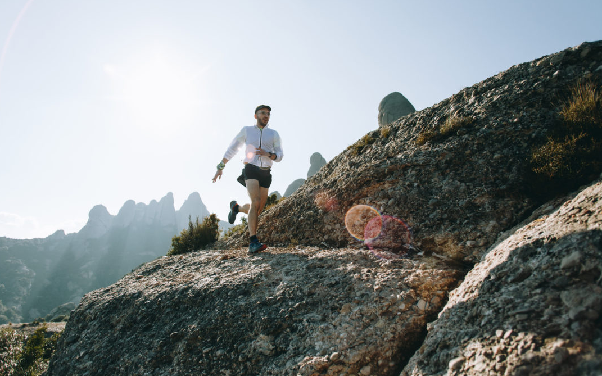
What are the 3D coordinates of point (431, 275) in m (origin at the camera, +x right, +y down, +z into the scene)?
(1.53, 1.03, 3.06)

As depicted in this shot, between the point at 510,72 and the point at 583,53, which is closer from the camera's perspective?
the point at 583,53

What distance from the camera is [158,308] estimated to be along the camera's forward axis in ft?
13.3

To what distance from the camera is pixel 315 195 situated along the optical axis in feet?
20.0

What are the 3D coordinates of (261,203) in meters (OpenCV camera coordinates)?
(-0.85, 0.33, 5.52)

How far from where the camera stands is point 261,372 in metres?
2.57

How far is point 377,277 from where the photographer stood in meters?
3.25

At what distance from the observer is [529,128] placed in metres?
4.03

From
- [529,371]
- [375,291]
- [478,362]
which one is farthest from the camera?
[375,291]

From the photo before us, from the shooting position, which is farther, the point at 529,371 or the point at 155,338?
the point at 155,338

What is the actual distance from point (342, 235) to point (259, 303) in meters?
2.08

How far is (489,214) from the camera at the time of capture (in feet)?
11.8

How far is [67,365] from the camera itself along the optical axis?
12.7ft

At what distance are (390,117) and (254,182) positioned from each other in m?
44.3

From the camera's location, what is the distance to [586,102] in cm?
352

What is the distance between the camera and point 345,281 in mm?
3329

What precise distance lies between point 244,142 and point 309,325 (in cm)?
406

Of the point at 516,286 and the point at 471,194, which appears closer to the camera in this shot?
the point at 516,286

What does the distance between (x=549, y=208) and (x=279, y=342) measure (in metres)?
3.50

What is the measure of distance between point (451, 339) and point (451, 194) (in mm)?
2568

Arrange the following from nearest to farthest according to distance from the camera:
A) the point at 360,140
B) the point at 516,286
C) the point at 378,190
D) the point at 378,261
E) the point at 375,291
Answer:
1. the point at 516,286
2. the point at 375,291
3. the point at 378,261
4. the point at 378,190
5. the point at 360,140

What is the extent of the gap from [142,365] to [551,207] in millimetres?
5305

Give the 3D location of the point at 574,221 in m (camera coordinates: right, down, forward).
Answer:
(2.39, 0.29, 2.28)
